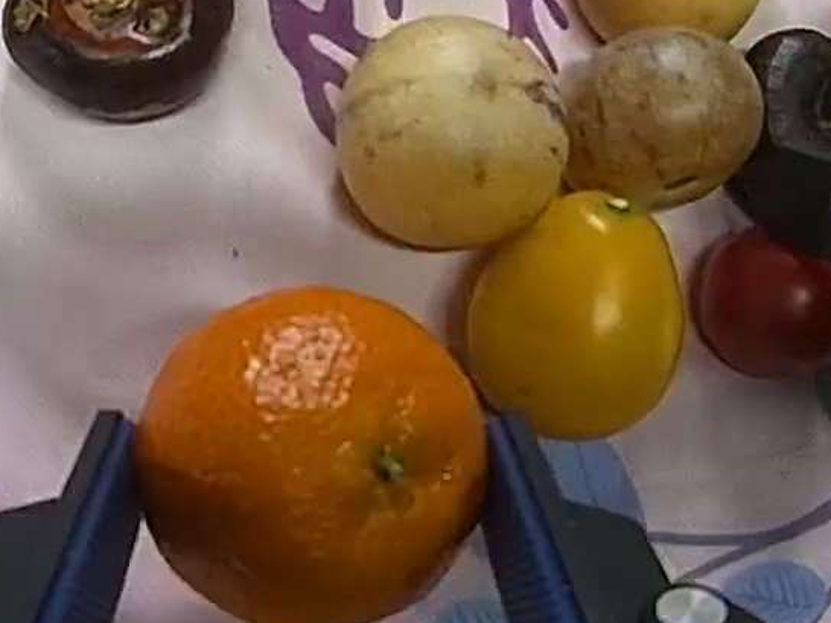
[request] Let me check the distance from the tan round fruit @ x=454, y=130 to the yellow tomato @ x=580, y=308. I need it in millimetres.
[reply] Approximately 35 millimetres
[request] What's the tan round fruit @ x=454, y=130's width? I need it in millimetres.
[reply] Approximately 39 millimetres
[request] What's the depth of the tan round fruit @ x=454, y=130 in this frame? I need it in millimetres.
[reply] Approximately 150 millimetres
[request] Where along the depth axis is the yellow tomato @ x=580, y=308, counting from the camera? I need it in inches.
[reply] Approximately 6 inches
